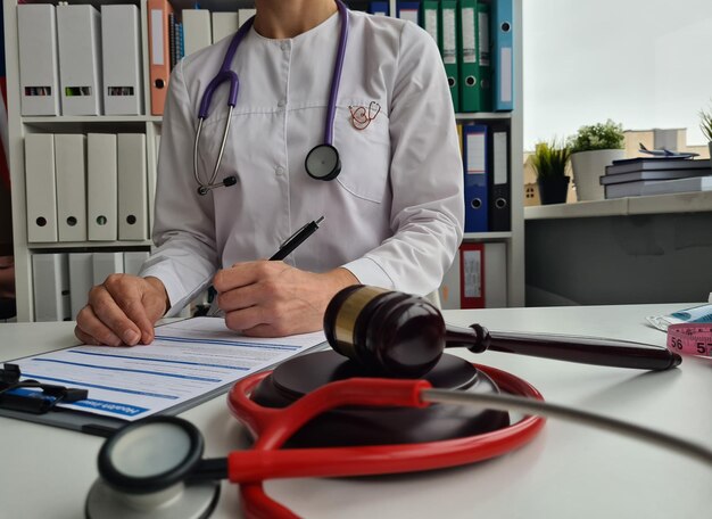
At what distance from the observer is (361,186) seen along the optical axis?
3.21 ft

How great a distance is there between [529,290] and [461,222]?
1.24 metres

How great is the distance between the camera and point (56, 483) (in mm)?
275

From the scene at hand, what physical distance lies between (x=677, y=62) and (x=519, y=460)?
1969mm

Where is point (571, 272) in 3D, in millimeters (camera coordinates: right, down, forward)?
(680, 41, 1701)

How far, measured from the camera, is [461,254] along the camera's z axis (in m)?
1.88

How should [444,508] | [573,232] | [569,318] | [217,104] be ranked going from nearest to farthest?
[444,508] < [569,318] < [217,104] < [573,232]

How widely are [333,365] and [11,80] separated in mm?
1898

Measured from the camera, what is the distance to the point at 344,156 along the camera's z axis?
0.97m

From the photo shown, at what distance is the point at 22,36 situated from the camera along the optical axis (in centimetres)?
173

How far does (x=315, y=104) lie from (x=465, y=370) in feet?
2.46

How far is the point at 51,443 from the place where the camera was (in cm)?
33

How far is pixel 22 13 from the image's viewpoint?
5.63ft

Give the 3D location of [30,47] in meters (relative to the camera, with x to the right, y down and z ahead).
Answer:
(-1.05, -0.68, 1.73)

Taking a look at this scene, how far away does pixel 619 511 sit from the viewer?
24 cm

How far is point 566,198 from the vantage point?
6.25 ft

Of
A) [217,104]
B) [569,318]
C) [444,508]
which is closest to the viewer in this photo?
[444,508]

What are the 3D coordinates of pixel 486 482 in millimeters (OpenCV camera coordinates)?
(64, 109, 264)

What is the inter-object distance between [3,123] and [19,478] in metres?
2.03

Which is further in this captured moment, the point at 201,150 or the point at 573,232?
the point at 573,232

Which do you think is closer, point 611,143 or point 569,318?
point 569,318

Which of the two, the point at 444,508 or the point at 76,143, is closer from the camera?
the point at 444,508

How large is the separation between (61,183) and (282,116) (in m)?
1.12
